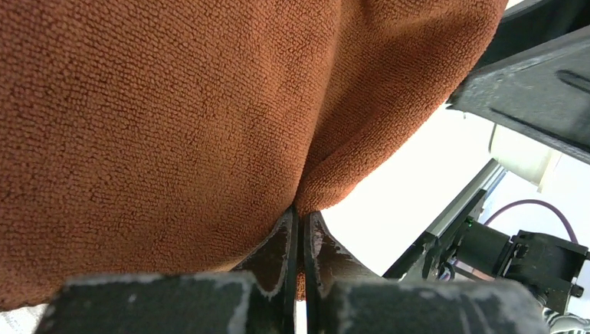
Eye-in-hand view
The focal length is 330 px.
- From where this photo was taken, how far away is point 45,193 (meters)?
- 0.081 m.
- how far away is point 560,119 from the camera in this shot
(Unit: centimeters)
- Approximately 12.3 cm.
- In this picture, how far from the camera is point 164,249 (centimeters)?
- Estimated at 11.1 cm.
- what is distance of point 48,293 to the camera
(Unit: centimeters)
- Estimated at 8.8 cm.
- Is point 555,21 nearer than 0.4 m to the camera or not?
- Yes
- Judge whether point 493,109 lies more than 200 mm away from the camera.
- No
